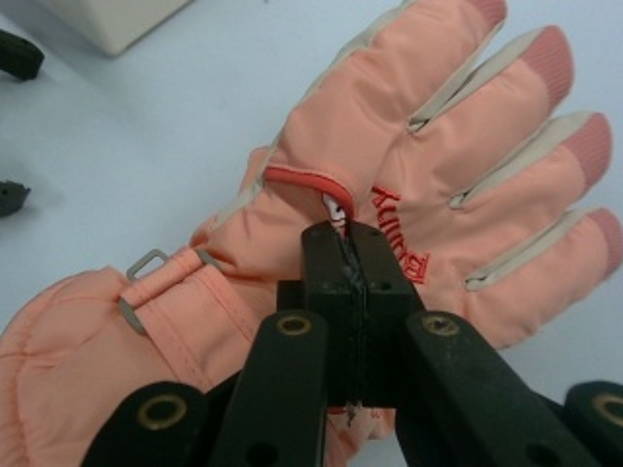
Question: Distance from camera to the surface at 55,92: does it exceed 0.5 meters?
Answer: No.

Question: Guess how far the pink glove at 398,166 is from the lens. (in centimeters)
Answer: 12.8 centimeters, roughly.

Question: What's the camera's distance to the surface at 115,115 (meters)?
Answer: The camera is 0.253 meters from the surface at 115,115.

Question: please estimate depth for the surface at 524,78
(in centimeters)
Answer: Its depth is about 13.2 centimeters.

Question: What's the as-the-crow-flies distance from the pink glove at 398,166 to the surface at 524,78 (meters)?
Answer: Close to 0.049 meters.

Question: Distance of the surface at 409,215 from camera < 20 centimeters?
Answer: Yes.

